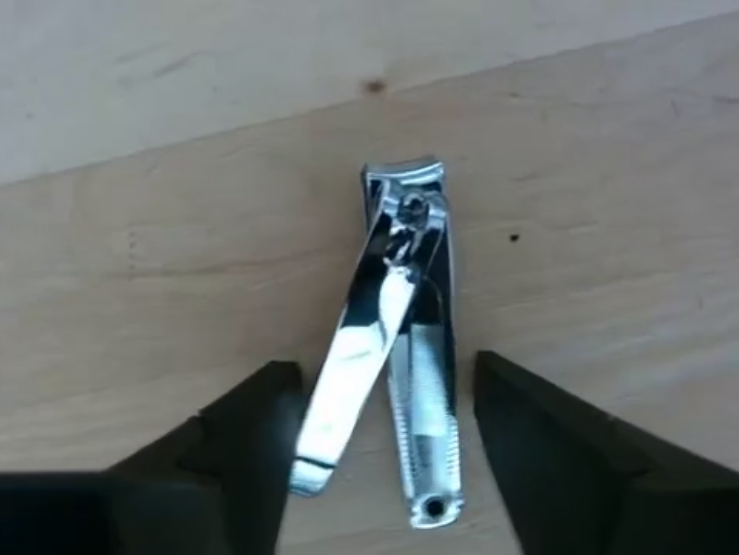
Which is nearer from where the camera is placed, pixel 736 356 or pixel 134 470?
pixel 134 470

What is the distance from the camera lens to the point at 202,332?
0.11 m

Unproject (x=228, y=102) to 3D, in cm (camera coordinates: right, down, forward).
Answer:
(-2.8, -3.5, 9.9)

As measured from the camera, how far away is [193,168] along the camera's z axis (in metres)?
0.10

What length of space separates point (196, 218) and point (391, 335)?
0.05 metres

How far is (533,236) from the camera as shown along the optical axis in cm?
10.8

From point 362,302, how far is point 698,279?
75mm

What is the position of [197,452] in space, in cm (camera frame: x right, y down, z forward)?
(-2.2, 2.2, 6.1)

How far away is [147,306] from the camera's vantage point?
107 millimetres

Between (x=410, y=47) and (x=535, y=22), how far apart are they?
24 millimetres

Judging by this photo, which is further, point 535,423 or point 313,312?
point 313,312

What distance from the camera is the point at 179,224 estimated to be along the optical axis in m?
0.10

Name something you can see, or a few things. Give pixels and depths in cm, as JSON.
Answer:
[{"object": "nail clipper", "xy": [402, 349], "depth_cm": 10.0}]

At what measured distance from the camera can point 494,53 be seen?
0.326 feet

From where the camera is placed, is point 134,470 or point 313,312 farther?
point 313,312

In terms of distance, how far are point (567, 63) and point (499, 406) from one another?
2.67 inches

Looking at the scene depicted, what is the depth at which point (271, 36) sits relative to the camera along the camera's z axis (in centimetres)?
9.6

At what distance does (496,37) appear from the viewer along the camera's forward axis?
99mm
